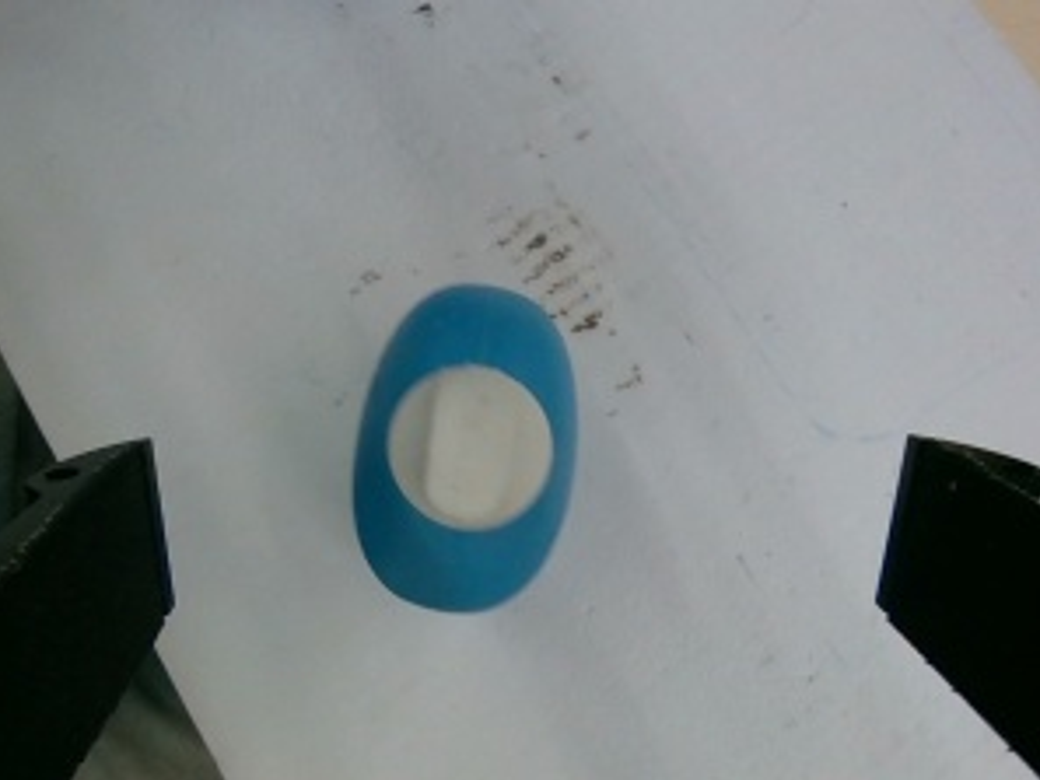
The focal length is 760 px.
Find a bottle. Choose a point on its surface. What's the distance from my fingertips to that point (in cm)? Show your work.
Where the fingertips would meet: at (500, 462), depth ~ 11.2 cm
Bottle: at (467, 449), depth ~ 15.5 cm
Forward = object depth - fingertip depth = 15.5 - 11.2 = 4.3 cm
Right of the fingertips ~ -0.3 cm
Down from the fingertips ~ 0.0 cm
Distance = sqrt(forward**2 + right**2 + down**2) = sqrt(4.3**2 + (-0.3)**2 + 0.0**2) = 4.3 cm
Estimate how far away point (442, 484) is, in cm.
15.7
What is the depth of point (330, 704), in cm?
32.2
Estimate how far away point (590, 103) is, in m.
0.373
